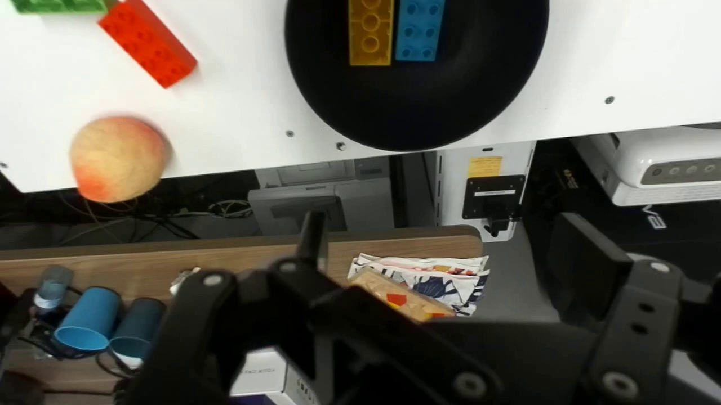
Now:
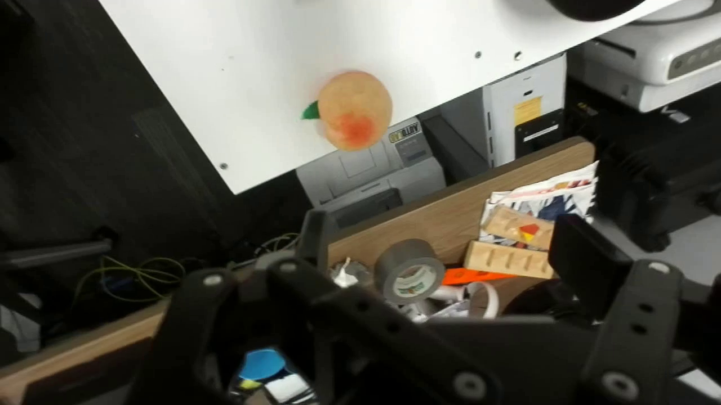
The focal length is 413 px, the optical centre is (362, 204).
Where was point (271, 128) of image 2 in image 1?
[49, 143]
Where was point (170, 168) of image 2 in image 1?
hidden
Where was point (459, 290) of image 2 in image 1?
hidden
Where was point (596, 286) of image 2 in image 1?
on the gripper
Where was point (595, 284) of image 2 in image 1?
on the gripper
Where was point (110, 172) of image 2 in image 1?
hidden
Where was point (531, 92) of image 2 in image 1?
[491, 150]
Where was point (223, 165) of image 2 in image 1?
[3, 164]
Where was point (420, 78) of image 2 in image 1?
[221, 138]
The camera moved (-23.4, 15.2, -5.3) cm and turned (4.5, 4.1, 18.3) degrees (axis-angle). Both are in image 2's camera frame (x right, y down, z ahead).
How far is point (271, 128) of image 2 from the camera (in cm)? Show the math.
Match in image 1: (49, 143)
Lens distortion: small
Without the rotation = (49, 143) rotated by (-4.5, -4.1, -18.3) degrees = (1, 285)
Parallax in x = 1 - 271 = -270 px
Pixels from centre = 1 - 362 = -361 px
Depth = (focal length * move right - pixels from centre * move ahead) / parallax = (413 * (-23.4) - (-361) * (-5.3)) / (-270) = (-9664.2 - 1913.3) / (-270) = -11577.5 / (-270) = 42.9 cm
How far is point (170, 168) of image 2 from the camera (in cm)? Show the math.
Match in image 1: hidden, so can't triangulate
Depth by eye ~ 125.6 cm
